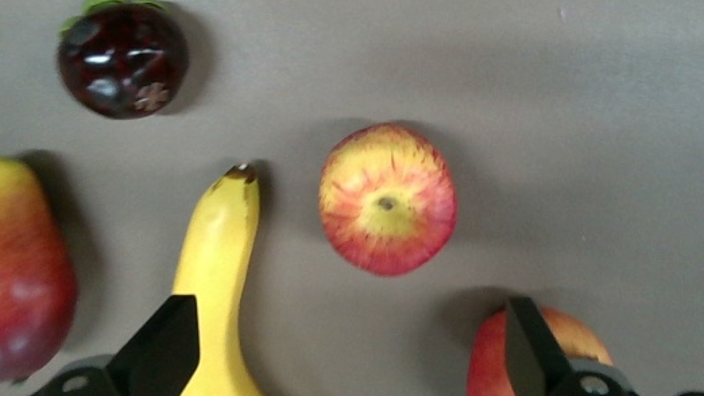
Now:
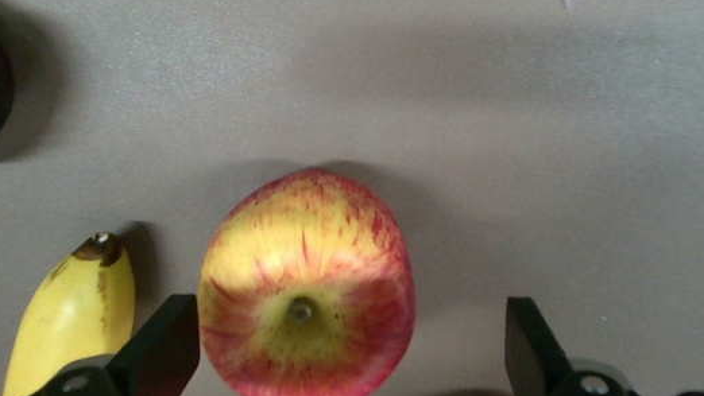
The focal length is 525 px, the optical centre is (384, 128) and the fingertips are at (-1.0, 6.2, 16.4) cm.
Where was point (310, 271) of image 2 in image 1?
[396, 177]
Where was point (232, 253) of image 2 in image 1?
[347, 166]
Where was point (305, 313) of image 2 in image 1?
[390, 205]
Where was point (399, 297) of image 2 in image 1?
[449, 197]
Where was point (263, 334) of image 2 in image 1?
[364, 218]
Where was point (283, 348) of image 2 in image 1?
[376, 227]
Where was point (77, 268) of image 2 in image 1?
[229, 184]
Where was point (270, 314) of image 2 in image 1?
[369, 205]
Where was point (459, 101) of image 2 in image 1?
[485, 81]
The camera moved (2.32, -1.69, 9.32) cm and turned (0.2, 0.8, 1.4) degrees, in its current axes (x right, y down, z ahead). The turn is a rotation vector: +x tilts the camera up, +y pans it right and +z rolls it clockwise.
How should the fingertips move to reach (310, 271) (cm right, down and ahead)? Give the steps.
Same point in image 1: (396, 177)
Lens distortion: small
Without the rotation = (396, 177) rotated by (-0.2, -0.8, -1.4) degrees = (390, 179)
Parallax in y = 179 - 271 = -92 px
Pixels from centre = 179 - 128 = 51 px
Depth = (focal length * move down - pixels from centre * move ahead) / parallax = (525 * (-1.69) - 51 * 9.32) / (-92) = (-887.25 - 475.32) / (-92) = -1362.57 / (-92) = 14.8 cm
Right of the camera = (x - centre x) * depth / focal length = (310 - 384) * 14.8 / 525 = -2.1 cm
Down from the camera = (y - centre y) * depth / focal length = (271 - 128) * 14.8 / 525 = 4.0 cm
From the fingertips = (right, down, depth) - fingertips = (-2.1, 4.0, 14.8) - (-1.0, 6.2, 16.4) = (-1.1, -2.2, -1.6) cm
Would closing now pinch that exact spot? no
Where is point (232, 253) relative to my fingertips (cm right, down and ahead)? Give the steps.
Same point in image 1: (347, 166)
Lens distortion: small
Without the rotation = (347, 166) rotated by (-0.2, -0.8, -1.4) degrees = (341, 169)
Parallax in x = 341 - 232 = 109 px
Pixels from centre = 341 - 384 = -43 px
Depth = (focal length * move right - pixels from centre * move ahead) / parallax = (525 * 2.32 - (-43) * 9.32) / 109 = (1218 - (-400.76)) / 109 = 1618.76 / 109 = 14.9 cm
Right of the camera = (x - centre x) * depth / focal length = (232 - 384) * 14.9 / 525 = -4.3 cm
Down from the camera = (y - centre y) * depth / focal length = (253 - 128) * 14.9 / 525 = 3.5 cm
From the fingertips = (right, down, depth) - fingertips = (-4.3, 3.5, 14.9) - (-1.0, 6.2, 16.4) = (-3.3, -2.7, -1.5) cm
Would closing now pinch that exact spot? no
